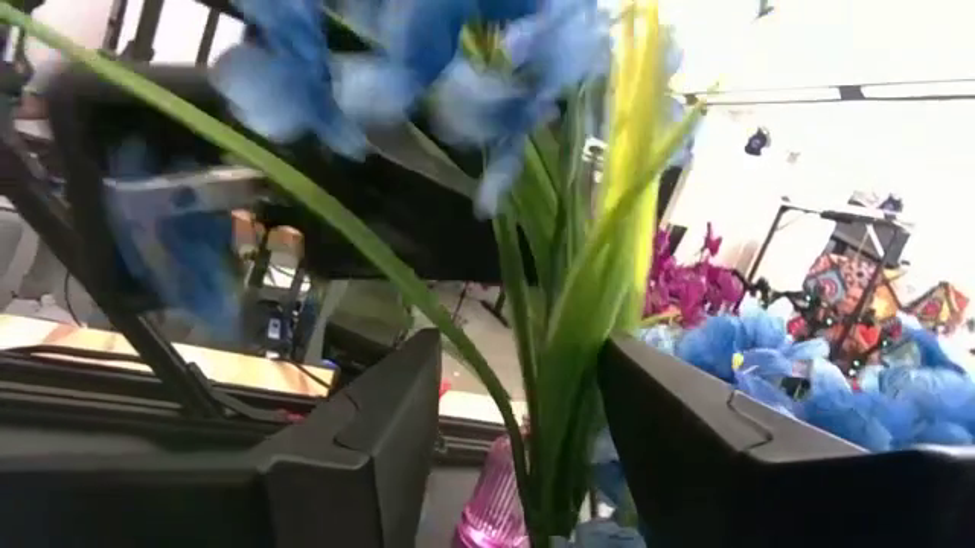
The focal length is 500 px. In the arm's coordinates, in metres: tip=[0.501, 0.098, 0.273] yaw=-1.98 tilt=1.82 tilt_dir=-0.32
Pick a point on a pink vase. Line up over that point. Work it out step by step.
Pink vase: pixel (492, 518)
Where the gripper would land: (532, 352)
Gap right in the image ≈ 0.076 m (as if seen from straight overhead; perspective puts the point's pixel left of the landing spot)
Gap up in the image ≈ 0.319 m (as if seen from straight overhead; perspective puts the point's pixel below the landing spot)
Image right, in the arm's axes = (cos(yaw), sin(yaw)) = (cos(-1.98), sin(-1.98)) = (-0.398, -0.917)
Image up, in the arm's axes = (-sin(yaw), cos(yaw)) = (0.917, -0.398)
Move = gap right · image right + gap up · image up = 0.076 · (-0.398, -0.917) + 0.319 · (0.917, -0.398) = (0.262, -0.197) m
Goal = tip + move = (0.501, 0.098) + (0.262, -0.197) = (0.763, -0.099) m
Distance to move = √(0.262² + (-0.197)²) = 0.328 m
Lined up to begin with (within 0.02 m)? 0.328 ≥ 0.02, so no
